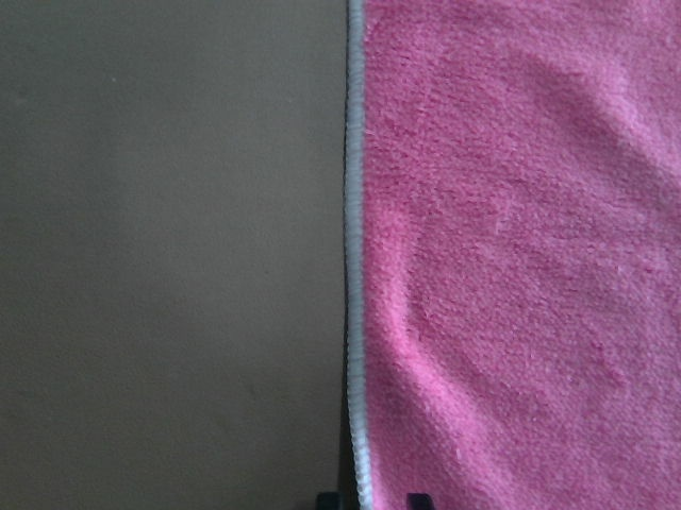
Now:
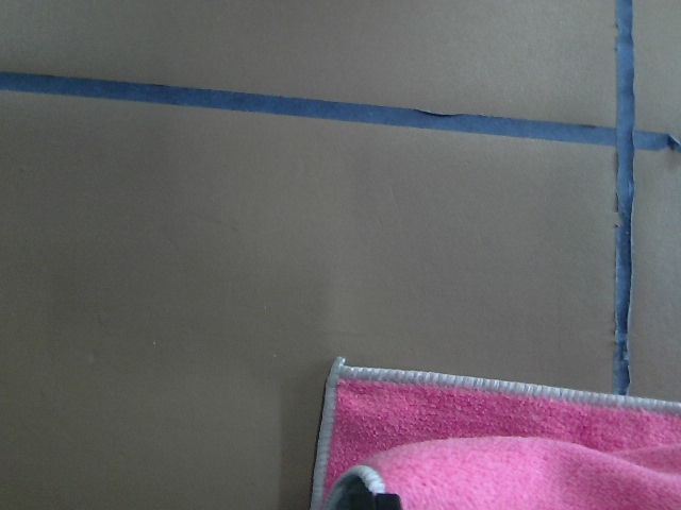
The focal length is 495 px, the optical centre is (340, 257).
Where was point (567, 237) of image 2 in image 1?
out of view
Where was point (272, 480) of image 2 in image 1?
[295, 272]
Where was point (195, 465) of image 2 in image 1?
[181, 254]
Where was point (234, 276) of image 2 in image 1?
out of view
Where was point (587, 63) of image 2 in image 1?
out of view
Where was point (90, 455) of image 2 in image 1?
[19, 242]
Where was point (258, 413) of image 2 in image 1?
[270, 182]
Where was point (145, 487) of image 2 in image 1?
[106, 286]
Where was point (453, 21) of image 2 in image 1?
out of view
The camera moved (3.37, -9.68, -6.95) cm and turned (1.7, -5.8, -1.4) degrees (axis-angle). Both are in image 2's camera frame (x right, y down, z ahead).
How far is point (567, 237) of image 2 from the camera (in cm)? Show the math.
Match in image 1: out of view, so can't triangulate
Estimated depth ~ 25.6 cm
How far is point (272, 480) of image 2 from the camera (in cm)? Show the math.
Match in image 1: (295, 272)
Lens distortion: small
Corrected for the turn = (295, 272) rotated by (-1.7, 5.8, 1.4) degrees = (345, 286)
Parallax in y = 286 - 480 = -194 px
Pixels from centre = 286 - 257 = 29 px
Depth = (focal length * move down - pixels from centre * move ahead) / parallax = (495 * (-9.68) - 29 * (-6.95)) / (-194) = (-4791.6 - (-201.55)) / (-194) = -4590.05 / (-194) = 23.7 cm
